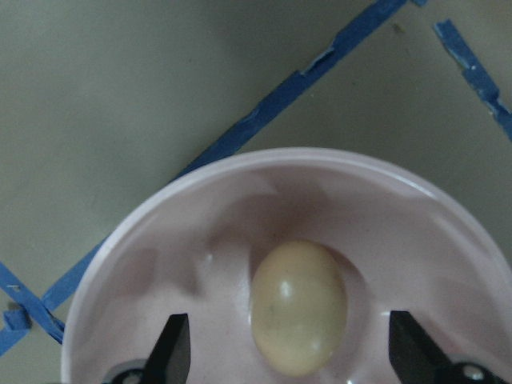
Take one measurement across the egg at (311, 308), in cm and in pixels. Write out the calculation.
Real size ≈ 3.9 cm
Opposite edges: (250, 308), (346, 308)
Size in pixels = 346 - 250 = 96 px
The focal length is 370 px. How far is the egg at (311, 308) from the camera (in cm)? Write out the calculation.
Distance from the camera = focal length · real size / size in pixels = 370 · 3.9 / 96 = 15.0 cm
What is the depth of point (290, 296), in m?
0.145
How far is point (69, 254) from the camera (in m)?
0.180
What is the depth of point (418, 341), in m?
0.122
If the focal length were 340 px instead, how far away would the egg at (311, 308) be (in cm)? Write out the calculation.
Distance from the camera = focal length · real size / size in pixels = 340 · 3.9 / 96 = 13.8 cm
